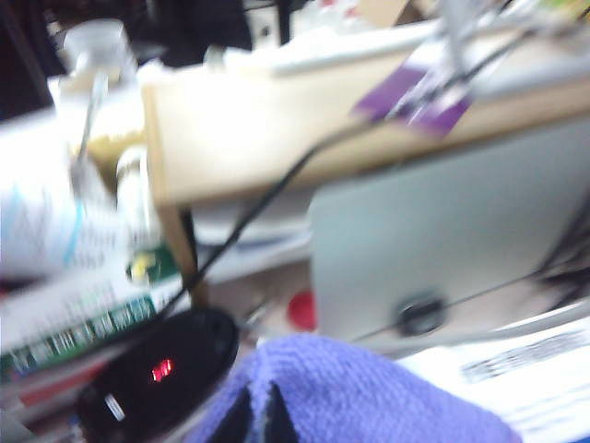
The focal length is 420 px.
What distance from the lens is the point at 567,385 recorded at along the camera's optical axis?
269 mm

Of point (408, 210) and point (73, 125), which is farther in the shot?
point (73, 125)

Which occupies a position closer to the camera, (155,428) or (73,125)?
(155,428)

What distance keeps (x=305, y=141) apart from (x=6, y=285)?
0.234m

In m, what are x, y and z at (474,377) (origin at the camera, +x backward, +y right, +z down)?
(-0.272, 0.111, 0.100)

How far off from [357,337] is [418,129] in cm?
16.7

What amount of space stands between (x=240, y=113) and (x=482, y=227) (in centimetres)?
21.0

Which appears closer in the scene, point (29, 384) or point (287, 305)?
point (29, 384)

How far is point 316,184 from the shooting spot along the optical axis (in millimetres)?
297

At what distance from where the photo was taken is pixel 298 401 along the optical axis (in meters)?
0.097

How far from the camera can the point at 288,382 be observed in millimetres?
99

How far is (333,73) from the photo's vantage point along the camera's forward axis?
0.397 metres

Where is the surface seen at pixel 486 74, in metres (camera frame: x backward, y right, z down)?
(-0.361, 0.158, -0.127)

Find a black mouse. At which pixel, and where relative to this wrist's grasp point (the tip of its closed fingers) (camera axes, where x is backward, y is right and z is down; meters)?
(158, 378), offset (-0.180, -0.085, 0.064)

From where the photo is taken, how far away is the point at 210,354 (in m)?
0.285

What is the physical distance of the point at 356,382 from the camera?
0.102m

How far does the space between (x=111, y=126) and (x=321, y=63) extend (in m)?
0.229

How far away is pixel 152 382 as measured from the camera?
27.3 cm
